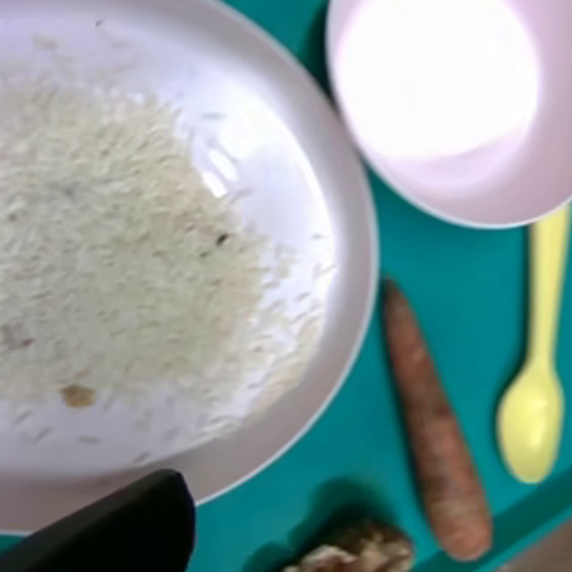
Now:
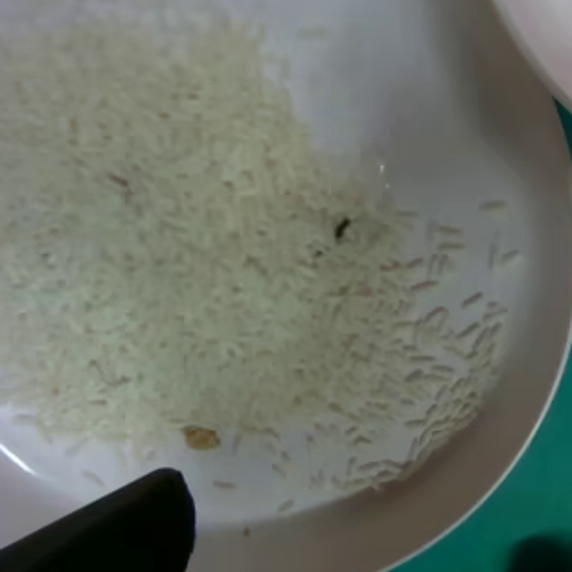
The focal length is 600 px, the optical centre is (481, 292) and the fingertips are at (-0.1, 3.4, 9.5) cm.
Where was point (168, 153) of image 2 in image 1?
[104, 177]
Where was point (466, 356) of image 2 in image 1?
[295, 336]
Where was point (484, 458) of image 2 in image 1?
[303, 405]
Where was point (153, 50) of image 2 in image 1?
[100, 110]
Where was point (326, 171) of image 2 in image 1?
[212, 203]
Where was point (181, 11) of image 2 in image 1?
[123, 90]
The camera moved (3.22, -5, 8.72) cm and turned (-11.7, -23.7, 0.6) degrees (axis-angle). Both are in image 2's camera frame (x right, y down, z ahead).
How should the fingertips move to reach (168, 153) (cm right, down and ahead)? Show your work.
In image 1: (104, 177)
Lens distortion: small
Corrected for the turn = (104, 177) rotated by (11.7, 23.7, -0.6) degrees = (380, 72)
Parallax in x = 380 - 168 = 212 px
Pixels from centre = 380 - 481 = -101 px
Depth = (focal length · move right - pixels from centre · move ahead) / parallax = (600 · 3.22 - (-101) · 8.72) / 212 = (1932 - (-880.72)) / 212 = 2812.72 / 212 = 13.3 cm
Right of the camera = (x - centre x) · depth / focal length = (168 - 481) · 13.3 / 600 = -6.9 cm
Down from the camera = (y - centre y) · depth / focal length = (153 - 292) · 13.3 / 600 = -3.1 cm
Offset = (right, down, depth) - fingertips = (-6.9, -3.1, 13.3) - (-0.1, 3.4, 9.5) = (-6.8, -6.5, 3.8) cm
Between the fingers? no
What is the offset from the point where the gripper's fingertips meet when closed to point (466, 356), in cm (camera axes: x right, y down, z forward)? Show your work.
In image 1: (295, 336)
Lens distortion: small
Corrected for the turn = (295, 336) rotated by (11.7, 23.7, -0.6) degrees = (549, 212)
Parallax in y = 212 - 356 = -144 px
Pixels from centre = 212 - 292 = -80 px
Depth = (focal length · move down - pixels from centre · move ahead) / parallax = (600 · (-5) - (-80) · 8.72) / (-144) = (-3000 - (-697.6)) / (-144) = -2302.4 / (-144) = 16.0 cm
Right of the camera = (x - centre x) · depth / focal length = (466 - 481) · 16.0 / 600 = -0.4 cm
Down from the camera = (y - centre y) · depth / focal length = (356 - 292) · 16.0 / 600 = 1.7 cm
Offset = (right, down, depth) - fingertips = (-0.4, 1.7, 16.0) - (-0.1, 3.4, 9.5) = (-0.3, -1.7, 6.5) cm
Between the fingers? no
